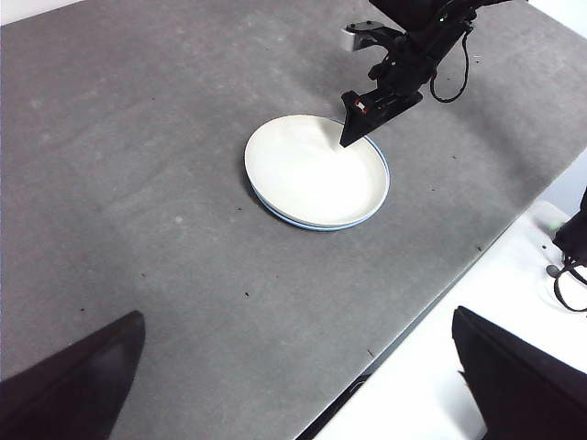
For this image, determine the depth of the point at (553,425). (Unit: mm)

80 millimetres.

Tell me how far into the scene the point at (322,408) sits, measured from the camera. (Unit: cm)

44.3 centimetres.

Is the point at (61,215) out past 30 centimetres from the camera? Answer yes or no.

Yes.

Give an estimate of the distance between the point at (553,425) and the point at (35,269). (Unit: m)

0.537 metres.

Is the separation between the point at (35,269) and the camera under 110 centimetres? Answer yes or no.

Yes.

